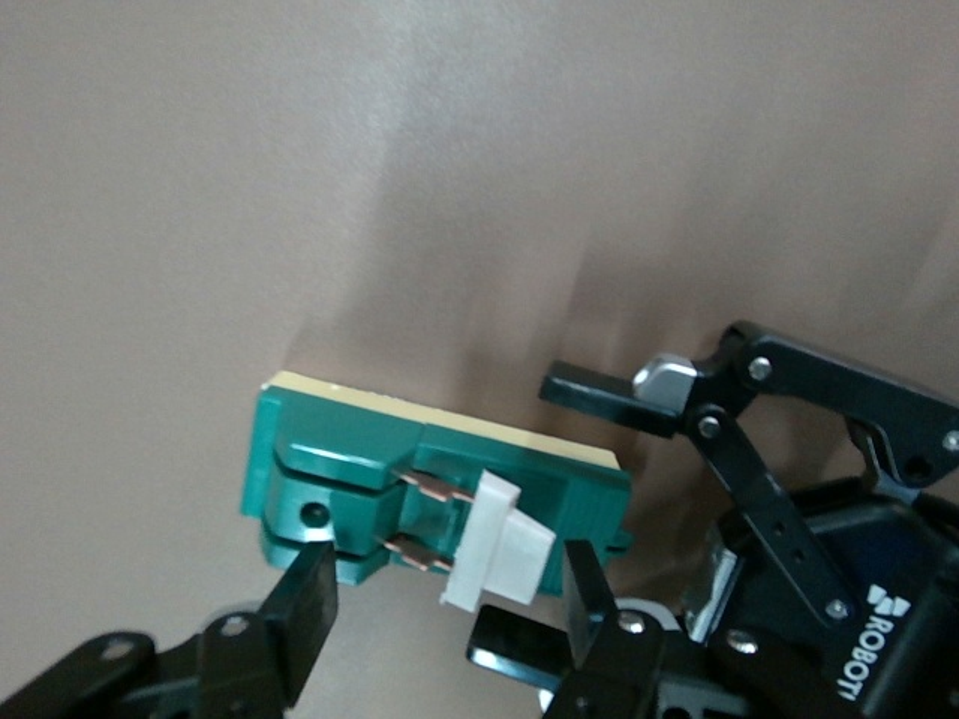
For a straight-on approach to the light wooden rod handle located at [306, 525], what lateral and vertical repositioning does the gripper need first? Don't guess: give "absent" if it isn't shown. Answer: absent
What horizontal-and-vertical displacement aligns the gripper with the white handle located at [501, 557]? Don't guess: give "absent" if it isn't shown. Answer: 0.6 inches right / 0.2 inches up
